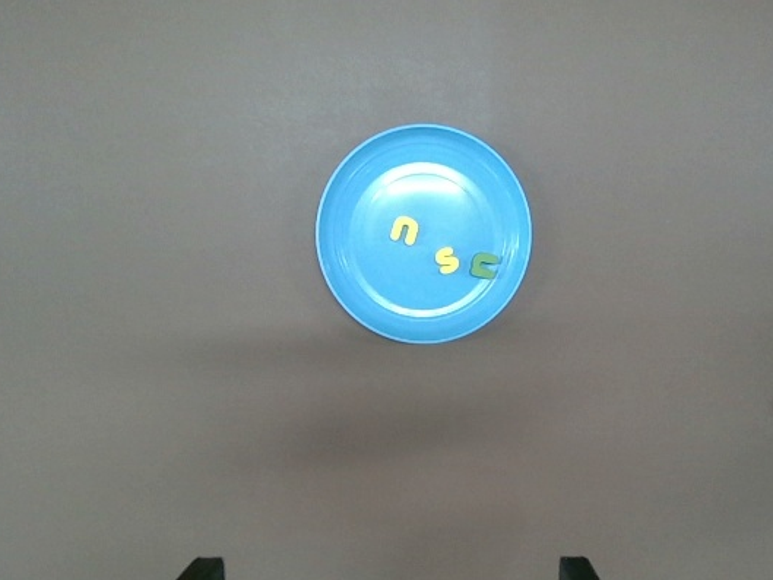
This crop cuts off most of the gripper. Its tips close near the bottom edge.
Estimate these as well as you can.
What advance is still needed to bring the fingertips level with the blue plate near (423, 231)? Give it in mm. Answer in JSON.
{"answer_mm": 386}
